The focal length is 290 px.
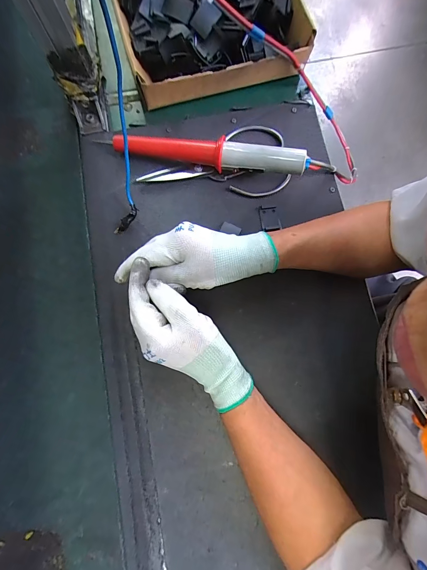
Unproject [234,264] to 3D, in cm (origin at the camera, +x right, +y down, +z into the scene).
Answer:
(2.2, -2.2, 30.2)

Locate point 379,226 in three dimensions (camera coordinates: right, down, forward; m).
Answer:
(0.184, -0.065, 0.320)

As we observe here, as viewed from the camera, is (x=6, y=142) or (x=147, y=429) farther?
(x=6, y=142)

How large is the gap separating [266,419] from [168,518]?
16.0cm

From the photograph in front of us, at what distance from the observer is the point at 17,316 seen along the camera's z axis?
369mm

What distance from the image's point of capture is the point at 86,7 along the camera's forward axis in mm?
469

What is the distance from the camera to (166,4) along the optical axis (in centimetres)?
38.1

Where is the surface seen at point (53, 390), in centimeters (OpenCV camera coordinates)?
(-19.2, 12.6, 34.5)

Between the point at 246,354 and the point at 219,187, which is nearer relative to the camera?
the point at 246,354

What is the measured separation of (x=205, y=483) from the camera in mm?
327

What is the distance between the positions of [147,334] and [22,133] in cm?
37.8

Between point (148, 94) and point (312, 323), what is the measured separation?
37.5 cm

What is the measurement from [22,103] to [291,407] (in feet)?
1.902

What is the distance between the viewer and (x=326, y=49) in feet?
5.227

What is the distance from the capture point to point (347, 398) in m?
0.343

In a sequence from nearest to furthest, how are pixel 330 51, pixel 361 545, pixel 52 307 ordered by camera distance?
pixel 361 545 → pixel 52 307 → pixel 330 51

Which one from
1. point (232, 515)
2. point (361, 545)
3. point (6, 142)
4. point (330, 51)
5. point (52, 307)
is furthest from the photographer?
point (330, 51)

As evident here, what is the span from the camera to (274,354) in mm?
356

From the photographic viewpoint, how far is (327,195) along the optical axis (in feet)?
1.302

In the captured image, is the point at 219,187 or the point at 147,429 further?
the point at 219,187

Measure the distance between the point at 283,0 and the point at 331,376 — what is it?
549 mm

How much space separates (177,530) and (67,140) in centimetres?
51.5

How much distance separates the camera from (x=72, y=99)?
15.38 inches
